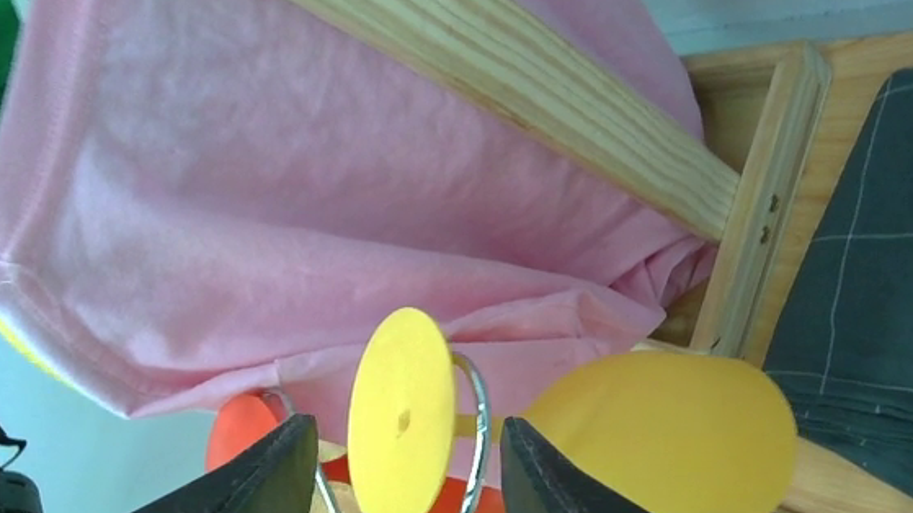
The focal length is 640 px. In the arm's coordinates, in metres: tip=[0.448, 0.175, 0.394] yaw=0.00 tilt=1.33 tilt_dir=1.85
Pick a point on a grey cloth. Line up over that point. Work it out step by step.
Grey cloth: pixel (866, 350)
Where the gripper would land: (708, 487)
Gap right in the image ~ 0.019 m
Gap up in the image ~ 0.098 m
Image right, in the arm's axes = (cos(yaw), sin(yaw)) = (cos(0.00), sin(0.00)) = (1.000, 0.000)
Image up, in the arm's axes = (-sin(yaw), cos(yaw)) = (0.000, 1.000)
Move = gap right * image right + gap up * image up = 0.019 * (1.000, 0.000) + 0.098 * (0.000, 1.000) = (0.019, 0.098) m
New position = tip + move = (0.448, 0.175) + (0.019, 0.098) = (0.467, 0.273) m
Distance to move = sqrt(0.019**2 + 0.098**2) = 0.100 m
Lined up before the move (within 0.02 m)? 0.100 >= 0.02, so no
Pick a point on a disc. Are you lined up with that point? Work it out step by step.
Disc: pixel (404, 391)
Where the gripper would land: (708, 487)
Gap right in the image ~ -0.047 m
Gap up in the image ~ 0.027 m
Image right, in the arm's axes = (cos(yaw), sin(yaw)) = (cos(0.00), sin(0.00)) = (1.000, 0.000)
Image up, in the arm's axes = (-sin(yaw), cos(yaw)) = (0.000, 1.000)
Move = gap right * image right + gap up * image up = -0.047 * (1.000, 0.000) + 0.027 * (0.000, 1.000) = (-0.047, 0.027) m
New position = tip + move = (0.448, 0.175) + (-0.047, 0.027) = (0.401, 0.202) m
Distance to move = sqrt((-0.047)**2 + 0.027**2) = 0.054 m
Lined up (within 0.02 m)? 0.054 >= 0.02, so no
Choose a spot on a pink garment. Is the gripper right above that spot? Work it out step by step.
Pink garment: pixel (219, 183)
Where the gripper would land: (708, 487)
Gap right in the image ~ -0.115 m
Gap up in the image ~ 0.121 m
Image right, in the arm's axes = (cos(yaw), sin(yaw)) = (cos(0.00), sin(0.00)) = (1.000, 0.000)
Image up, in the arm's axes = (-sin(yaw), cos(yaw)) = (0.000, 1.000)
Move = gap right * image right + gap up * image up = -0.115 * (1.000, 0.000) + 0.121 * (0.000, 1.000) = (-0.115, 0.121) m
New position = tip + move = (0.448, 0.175) + (-0.115, 0.121) = (0.333, 0.296) m
Distance to move = sqrt((-0.115)**2 + 0.121**2) = 0.167 m
Lined up (within 0.02 m)? 0.167 >= 0.02, so no
